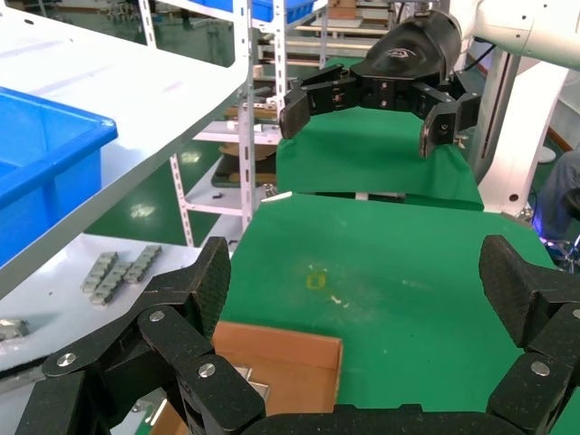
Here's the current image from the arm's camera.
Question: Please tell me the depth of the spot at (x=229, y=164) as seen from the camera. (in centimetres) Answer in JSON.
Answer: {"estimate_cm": 202.8}

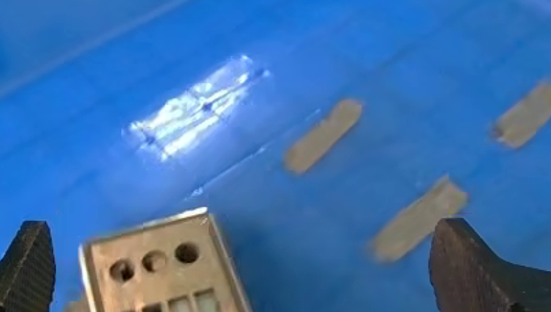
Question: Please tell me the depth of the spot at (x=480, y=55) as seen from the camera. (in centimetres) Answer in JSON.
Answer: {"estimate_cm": 30.6}

